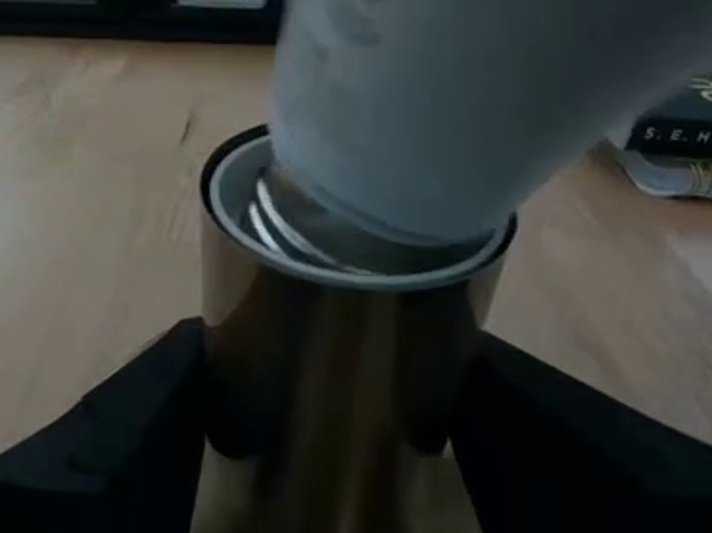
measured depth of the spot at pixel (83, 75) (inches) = 11.8
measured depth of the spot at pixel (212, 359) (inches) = 3.4
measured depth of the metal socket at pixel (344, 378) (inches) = 3.0
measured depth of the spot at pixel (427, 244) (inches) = 2.8
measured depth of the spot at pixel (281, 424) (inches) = 3.3
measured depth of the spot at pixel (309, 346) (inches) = 2.9
